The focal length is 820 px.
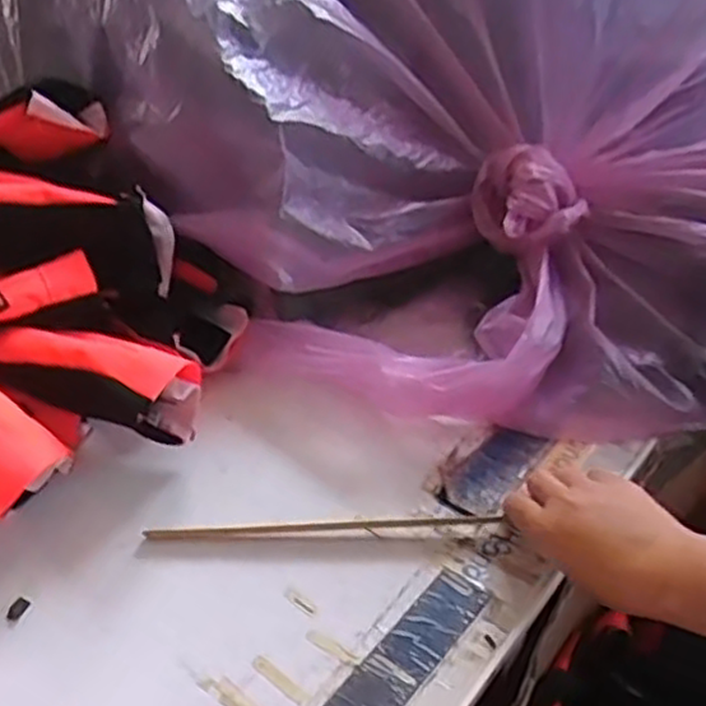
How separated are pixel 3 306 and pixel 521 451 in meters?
0.44

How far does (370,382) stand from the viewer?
673 mm

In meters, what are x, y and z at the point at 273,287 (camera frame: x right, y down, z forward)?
(-0.075, -0.056, 0.726)

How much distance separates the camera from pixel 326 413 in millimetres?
691

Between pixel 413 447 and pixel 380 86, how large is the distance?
0.34 meters

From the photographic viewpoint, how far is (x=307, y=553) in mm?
603

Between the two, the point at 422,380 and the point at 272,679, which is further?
the point at 422,380

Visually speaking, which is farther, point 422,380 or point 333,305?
point 333,305

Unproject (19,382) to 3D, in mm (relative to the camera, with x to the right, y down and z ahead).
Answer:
(-275, 26, 641)

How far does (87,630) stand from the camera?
555mm

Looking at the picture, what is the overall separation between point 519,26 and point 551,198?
0.643 feet

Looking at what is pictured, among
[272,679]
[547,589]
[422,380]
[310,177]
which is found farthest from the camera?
[310,177]

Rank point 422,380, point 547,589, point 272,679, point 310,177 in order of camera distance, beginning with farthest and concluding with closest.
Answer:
point 310,177 → point 422,380 → point 547,589 → point 272,679

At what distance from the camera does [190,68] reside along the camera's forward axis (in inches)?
29.02

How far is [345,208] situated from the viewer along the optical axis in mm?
749

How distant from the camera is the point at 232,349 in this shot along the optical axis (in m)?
0.74

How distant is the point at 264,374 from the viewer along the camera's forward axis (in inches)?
28.22

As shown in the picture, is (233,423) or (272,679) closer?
(272,679)

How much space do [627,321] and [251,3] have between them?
1.430 ft

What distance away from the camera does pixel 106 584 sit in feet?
1.91

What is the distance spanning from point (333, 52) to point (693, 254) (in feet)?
1.18

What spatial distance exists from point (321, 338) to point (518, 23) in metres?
0.36

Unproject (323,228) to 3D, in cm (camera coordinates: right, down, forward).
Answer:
(-3.1, -10.6, 72.4)
